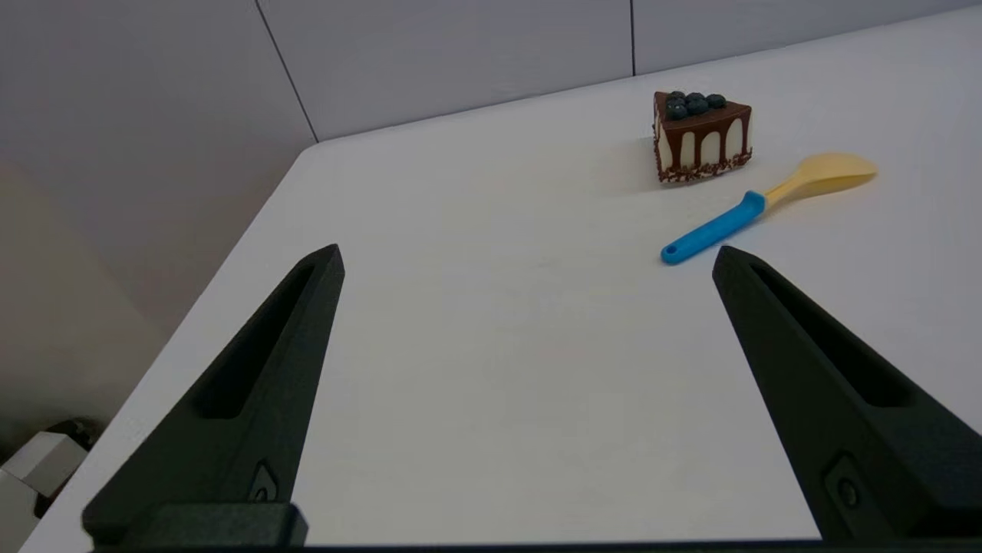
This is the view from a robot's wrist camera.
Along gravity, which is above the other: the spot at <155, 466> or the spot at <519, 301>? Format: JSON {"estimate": "spot at <155, 466>"}
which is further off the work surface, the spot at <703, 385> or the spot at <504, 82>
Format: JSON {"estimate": "spot at <504, 82>"}
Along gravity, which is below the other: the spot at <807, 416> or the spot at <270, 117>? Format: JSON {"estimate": "spot at <270, 117>"}
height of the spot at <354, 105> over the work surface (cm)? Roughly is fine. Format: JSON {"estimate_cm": 4}
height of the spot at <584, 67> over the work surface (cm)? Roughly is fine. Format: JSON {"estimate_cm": 2}
